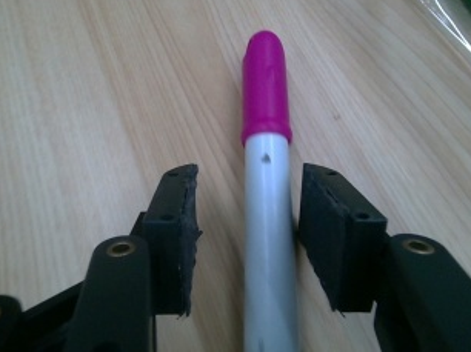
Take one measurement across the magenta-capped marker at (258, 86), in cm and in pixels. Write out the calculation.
True size ≈ 1.5 cm
Edge pixels: (243, 88), (284, 85)
Apparent size = √((284 - 243)² + (88 - 85)²) = 41 px
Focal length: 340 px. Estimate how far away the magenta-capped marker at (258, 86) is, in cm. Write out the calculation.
Distance = focal length · true size / apparent size = 340 · 1.5 / 41 = 12.4 cm
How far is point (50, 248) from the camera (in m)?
0.109
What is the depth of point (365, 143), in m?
0.125
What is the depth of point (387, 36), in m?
0.146
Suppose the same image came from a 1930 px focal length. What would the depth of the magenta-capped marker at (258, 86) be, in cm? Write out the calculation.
Distance = focal length · true size / apparent size = 1930 · 1.5 / 41 = 70.6 cm
